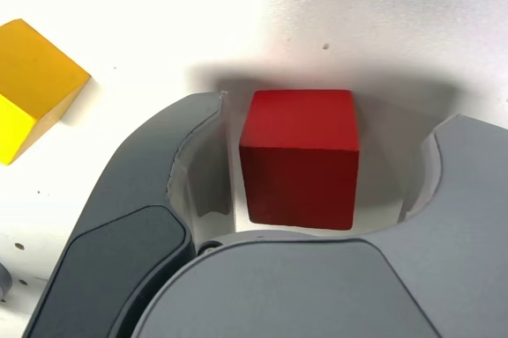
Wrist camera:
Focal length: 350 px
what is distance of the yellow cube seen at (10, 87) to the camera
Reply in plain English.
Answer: Maybe 13.4 cm.
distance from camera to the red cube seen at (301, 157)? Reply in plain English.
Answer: 11.6 cm, roughly.
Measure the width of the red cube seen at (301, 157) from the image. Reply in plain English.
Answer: Around 3.9 cm, I'd say.
